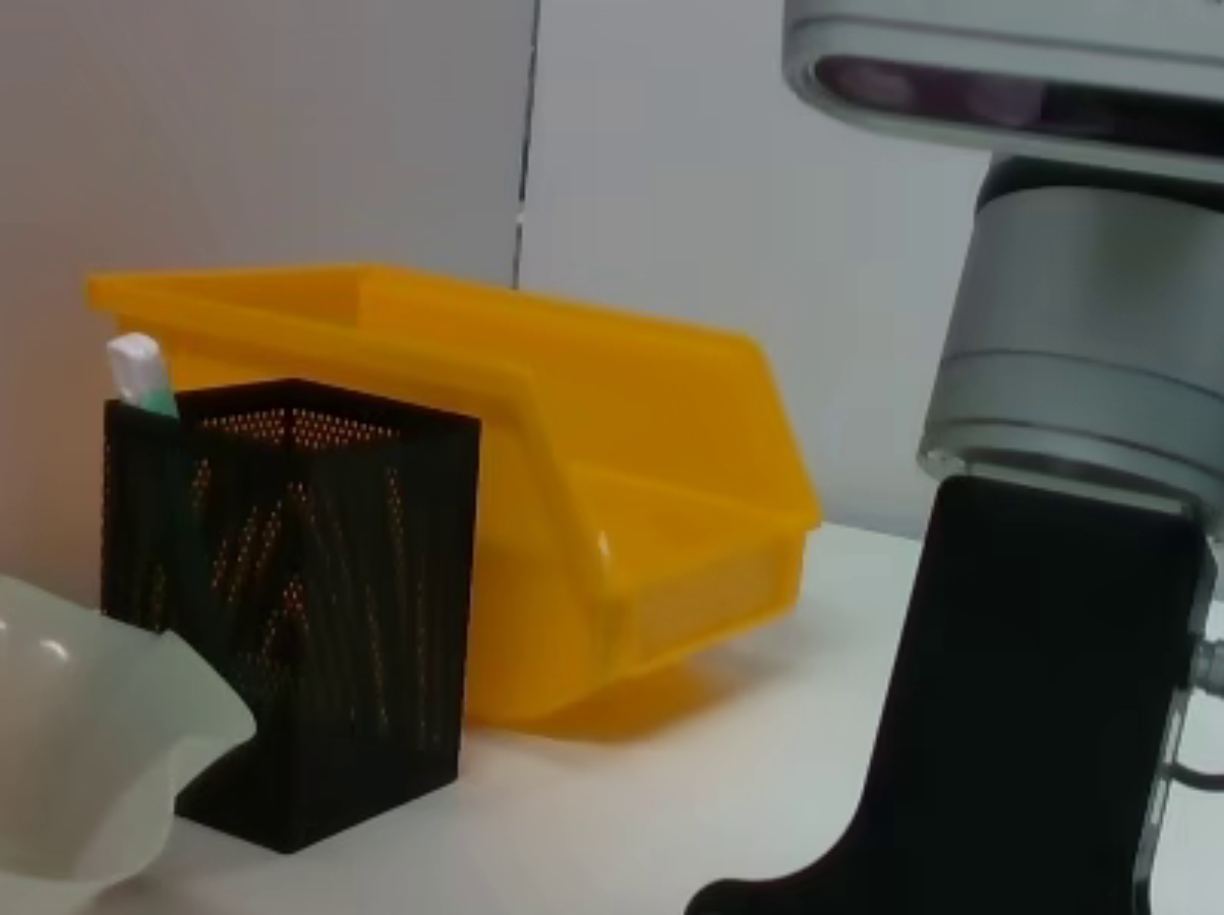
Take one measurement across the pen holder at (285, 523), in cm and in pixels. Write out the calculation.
True span ≈ 9.6 cm
Opposite edges: (106, 611), (469, 620)
Apparent span = √((469 − 106)² + (620 − 611)²) = 363 px
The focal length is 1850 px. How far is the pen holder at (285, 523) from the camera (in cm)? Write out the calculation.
Depth = focal length × true span / apparent span = 1850 × 9.6 / 363 = 48.9 cm
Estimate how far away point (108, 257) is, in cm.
68.8
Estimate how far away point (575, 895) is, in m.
0.485
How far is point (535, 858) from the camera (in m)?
0.504
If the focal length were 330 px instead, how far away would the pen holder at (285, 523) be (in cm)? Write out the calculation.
Depth = focal length × true span / apparent span = 330 × 9.6 / 363 = 8.7 cm
